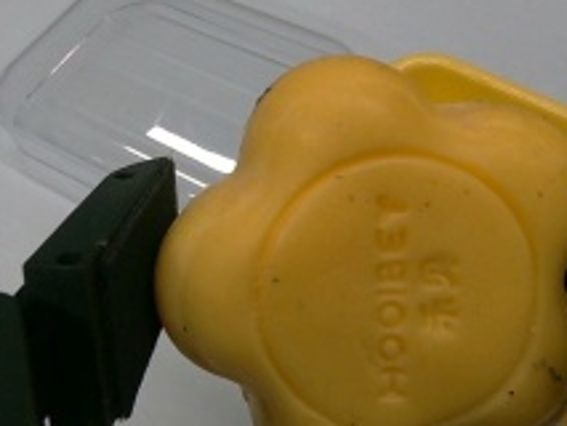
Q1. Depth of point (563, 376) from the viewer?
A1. Point (563, 376) is at a depth of 7.6 centimetres.

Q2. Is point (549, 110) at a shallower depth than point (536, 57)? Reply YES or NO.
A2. YES

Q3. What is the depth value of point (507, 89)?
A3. The estimated depth of point (507, 89) from the camera is 18.6 centimetres.

